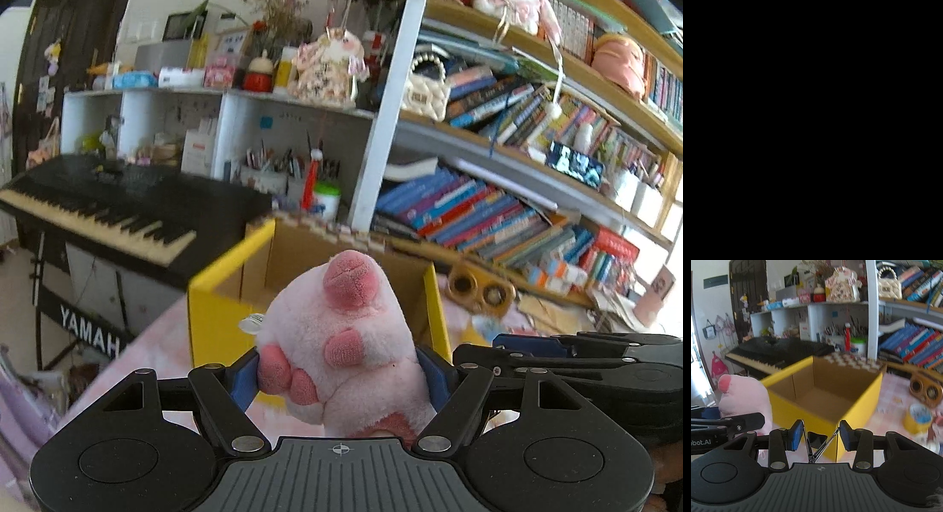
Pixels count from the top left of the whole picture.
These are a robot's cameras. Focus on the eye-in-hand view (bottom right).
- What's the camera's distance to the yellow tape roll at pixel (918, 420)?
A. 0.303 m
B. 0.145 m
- A
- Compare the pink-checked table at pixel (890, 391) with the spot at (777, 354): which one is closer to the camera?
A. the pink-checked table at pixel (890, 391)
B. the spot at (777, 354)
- A
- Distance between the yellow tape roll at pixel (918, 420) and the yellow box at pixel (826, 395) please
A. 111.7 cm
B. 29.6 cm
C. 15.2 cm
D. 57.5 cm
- B
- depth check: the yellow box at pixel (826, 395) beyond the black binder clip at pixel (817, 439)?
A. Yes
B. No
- A
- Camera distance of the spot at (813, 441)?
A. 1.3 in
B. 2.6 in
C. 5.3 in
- C
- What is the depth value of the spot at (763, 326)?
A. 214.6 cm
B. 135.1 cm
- B
